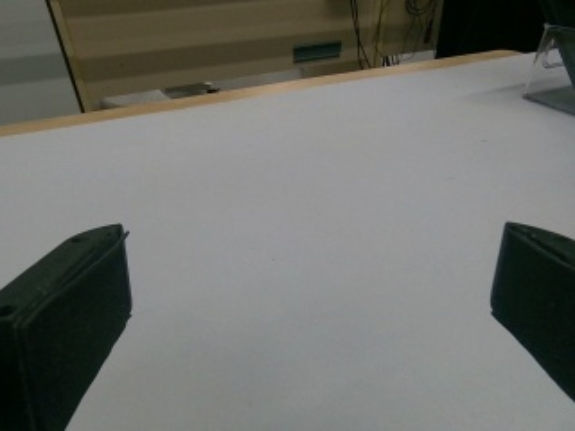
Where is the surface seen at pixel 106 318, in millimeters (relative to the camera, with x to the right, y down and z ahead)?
(-38, 22, 80)

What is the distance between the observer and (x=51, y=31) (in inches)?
44.91

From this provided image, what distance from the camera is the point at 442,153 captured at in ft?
1.081

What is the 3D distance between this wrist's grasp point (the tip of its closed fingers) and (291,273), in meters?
0.104

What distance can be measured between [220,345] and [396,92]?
14.84 inches

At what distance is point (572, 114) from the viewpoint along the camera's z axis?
391 mm

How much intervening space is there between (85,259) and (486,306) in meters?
0.187

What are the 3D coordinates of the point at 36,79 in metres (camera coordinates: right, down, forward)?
(-0.794, -0.430, 1.188)

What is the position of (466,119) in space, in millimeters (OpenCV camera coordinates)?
(174, -94, 387)

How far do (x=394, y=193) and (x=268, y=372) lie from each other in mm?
164

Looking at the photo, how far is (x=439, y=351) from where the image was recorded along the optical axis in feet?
0.575

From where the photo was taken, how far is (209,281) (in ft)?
0.691

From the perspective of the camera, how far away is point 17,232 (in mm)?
245

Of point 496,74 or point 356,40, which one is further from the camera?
point 356,40

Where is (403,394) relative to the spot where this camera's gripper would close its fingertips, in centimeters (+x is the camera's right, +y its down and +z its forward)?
(4.3, 6.5, 4.5)

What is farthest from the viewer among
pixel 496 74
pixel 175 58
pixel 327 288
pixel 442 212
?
pixel 175 58

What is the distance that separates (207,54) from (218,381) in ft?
4.677

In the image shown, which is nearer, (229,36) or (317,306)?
(317,306)

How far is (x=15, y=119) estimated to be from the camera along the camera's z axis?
121.7 cm

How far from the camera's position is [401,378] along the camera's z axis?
0.165 m

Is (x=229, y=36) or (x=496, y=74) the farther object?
(x=229, y=36)

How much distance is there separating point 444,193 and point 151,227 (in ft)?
0.664

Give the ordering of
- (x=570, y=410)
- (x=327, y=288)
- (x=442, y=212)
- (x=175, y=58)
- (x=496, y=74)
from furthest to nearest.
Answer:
(x=175, y=58) > (x=496, y=74) > (x=442, y=212) > (x=327, y=288) > (x=570, y=410)

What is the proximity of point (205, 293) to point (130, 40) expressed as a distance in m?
1.326

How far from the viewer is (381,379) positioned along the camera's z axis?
164mm

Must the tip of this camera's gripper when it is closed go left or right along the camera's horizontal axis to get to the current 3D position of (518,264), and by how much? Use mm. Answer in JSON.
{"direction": "right", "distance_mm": 45}

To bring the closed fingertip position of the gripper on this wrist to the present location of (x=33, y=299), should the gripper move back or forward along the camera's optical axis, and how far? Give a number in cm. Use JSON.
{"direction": "back", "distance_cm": 5.4}
